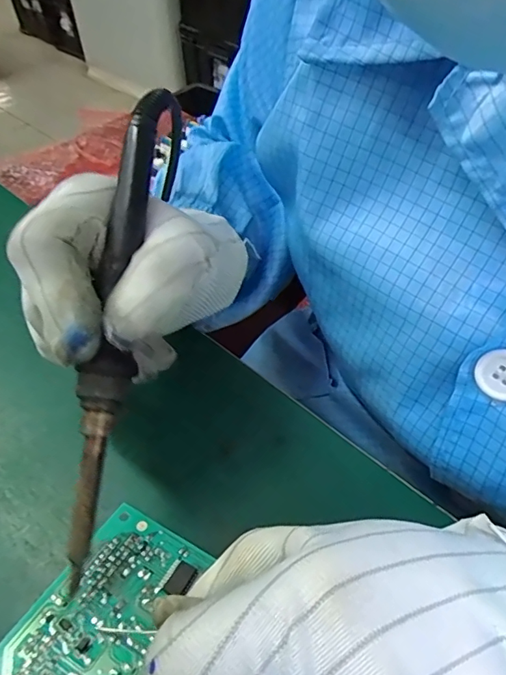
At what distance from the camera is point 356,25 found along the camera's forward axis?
0.187 metres

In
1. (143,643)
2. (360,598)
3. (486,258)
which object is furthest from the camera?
(486,258)

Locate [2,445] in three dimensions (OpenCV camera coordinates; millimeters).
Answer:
(-127, 55, 248)

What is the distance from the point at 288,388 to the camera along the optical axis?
40.5 cm

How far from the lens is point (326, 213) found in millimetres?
222

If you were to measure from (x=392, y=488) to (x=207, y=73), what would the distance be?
7.196 feet

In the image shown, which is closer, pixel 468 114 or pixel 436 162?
pixel 468 114

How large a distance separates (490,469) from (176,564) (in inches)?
5.06

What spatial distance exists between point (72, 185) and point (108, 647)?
0.555 feet

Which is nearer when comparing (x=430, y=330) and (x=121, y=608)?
(x=121, y=608)

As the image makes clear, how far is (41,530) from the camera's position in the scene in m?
0.219

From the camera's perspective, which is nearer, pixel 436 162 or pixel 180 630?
pixel 180 630

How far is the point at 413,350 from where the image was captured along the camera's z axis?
206 mm

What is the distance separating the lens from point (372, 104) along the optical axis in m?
0.200

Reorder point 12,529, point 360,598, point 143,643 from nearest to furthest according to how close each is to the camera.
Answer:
point 360,598 → point 143,643 → point 12,529

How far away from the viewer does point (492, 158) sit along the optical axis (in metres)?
0.172

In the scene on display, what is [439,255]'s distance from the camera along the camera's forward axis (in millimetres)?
200

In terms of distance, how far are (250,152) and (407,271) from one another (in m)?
0.155

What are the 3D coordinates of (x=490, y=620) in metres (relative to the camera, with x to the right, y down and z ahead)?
(0.059, 0.071, 0.123)

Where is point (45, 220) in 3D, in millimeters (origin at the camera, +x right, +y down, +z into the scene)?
(-74, -42, 175)

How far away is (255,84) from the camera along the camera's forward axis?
0.300m

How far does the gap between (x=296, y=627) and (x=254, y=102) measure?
0.286 meters

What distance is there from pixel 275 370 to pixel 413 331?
23.4 cm
